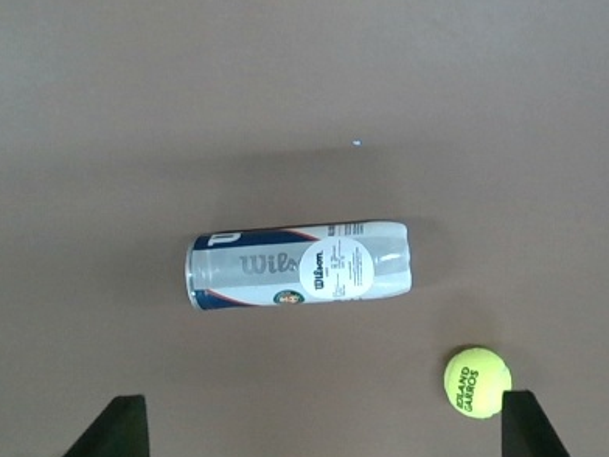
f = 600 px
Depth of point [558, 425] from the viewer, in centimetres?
Around 65.2 centimeters
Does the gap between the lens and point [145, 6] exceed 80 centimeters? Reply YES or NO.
NO
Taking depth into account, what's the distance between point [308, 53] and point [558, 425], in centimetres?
Around 48.1 centimeters
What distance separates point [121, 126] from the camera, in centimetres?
Around 62.4 centimeters
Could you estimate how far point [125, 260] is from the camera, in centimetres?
Around 66.2 centimeters
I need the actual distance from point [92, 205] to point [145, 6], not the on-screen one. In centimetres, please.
Around 21.2 centimeters
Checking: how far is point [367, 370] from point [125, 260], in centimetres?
Around 28.5 centimeters
